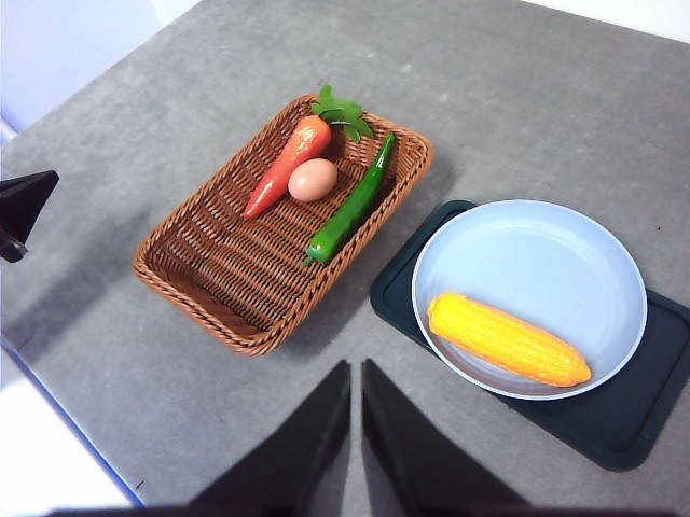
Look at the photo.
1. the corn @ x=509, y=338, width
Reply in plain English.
I'd say 4.4 centimetres.
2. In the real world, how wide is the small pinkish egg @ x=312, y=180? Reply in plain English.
About 5.7 centimetres.
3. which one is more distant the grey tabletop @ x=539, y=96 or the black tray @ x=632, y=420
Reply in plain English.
Probably the grey tabletop.
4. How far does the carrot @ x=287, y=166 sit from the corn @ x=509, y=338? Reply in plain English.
About 30.0 centimetres apart.
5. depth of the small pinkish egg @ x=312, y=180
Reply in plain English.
Close to 52.6 centimetres.
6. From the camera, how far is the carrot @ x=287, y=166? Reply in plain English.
Approximately 54.4 centimetres.
